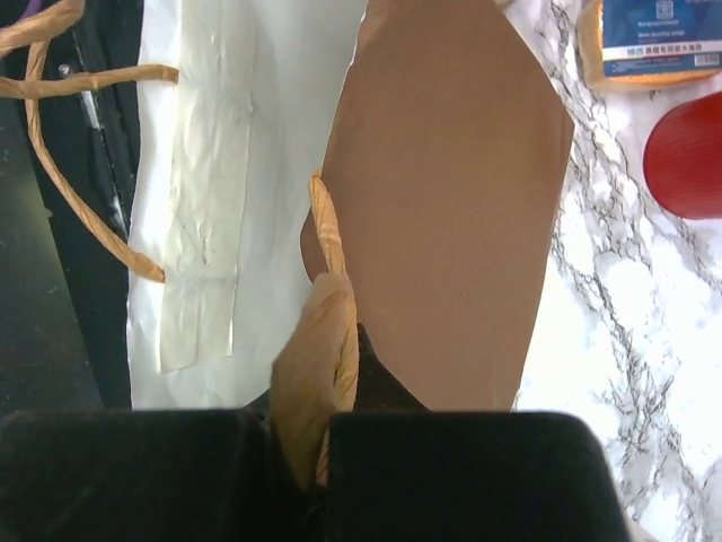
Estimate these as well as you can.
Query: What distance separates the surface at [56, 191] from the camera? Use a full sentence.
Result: Along the camera's viewing axis, the surface at [56, 191] is 0.376 meters out.
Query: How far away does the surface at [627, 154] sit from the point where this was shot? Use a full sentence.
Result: The range from the camera to the surface at [627, 154] is 0.393 meters.
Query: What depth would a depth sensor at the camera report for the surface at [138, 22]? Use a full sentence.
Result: The photo places the surface at [138, 22] at a depth of 0.367 meters.
